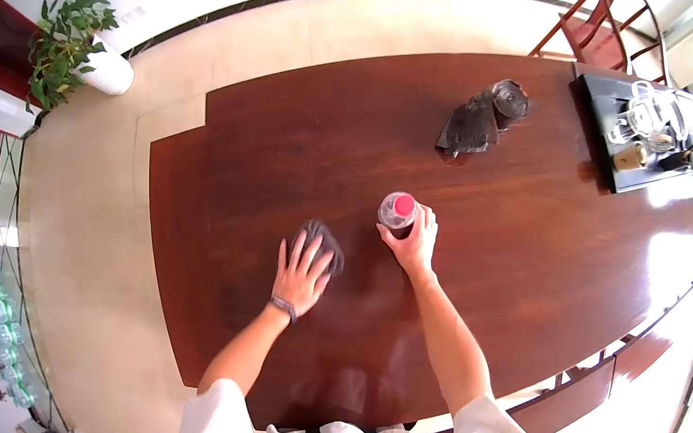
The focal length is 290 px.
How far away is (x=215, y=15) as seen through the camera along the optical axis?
4.717 ft

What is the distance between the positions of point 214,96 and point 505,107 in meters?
0.656

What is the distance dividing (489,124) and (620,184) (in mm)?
497

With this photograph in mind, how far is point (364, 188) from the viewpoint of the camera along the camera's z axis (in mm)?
609

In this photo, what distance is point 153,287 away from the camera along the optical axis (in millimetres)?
1589

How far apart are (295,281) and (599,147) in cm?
89.0

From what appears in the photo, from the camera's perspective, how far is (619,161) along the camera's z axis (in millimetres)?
528

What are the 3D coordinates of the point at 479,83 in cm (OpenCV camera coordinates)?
(32.9, -33.0, 61.5)

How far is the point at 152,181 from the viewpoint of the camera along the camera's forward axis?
0.891 m

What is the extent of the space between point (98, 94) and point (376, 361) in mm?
2450

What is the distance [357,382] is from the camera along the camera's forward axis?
27.56 inches

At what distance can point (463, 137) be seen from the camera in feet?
1.776

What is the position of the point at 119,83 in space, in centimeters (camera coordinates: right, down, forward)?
(-155.0, -88.9, 136.6)

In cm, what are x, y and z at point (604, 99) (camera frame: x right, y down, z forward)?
(75.8, -34.2, 54.6)

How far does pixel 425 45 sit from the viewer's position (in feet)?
4.588

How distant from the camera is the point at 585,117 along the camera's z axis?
598 mm

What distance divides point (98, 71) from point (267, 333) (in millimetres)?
2016
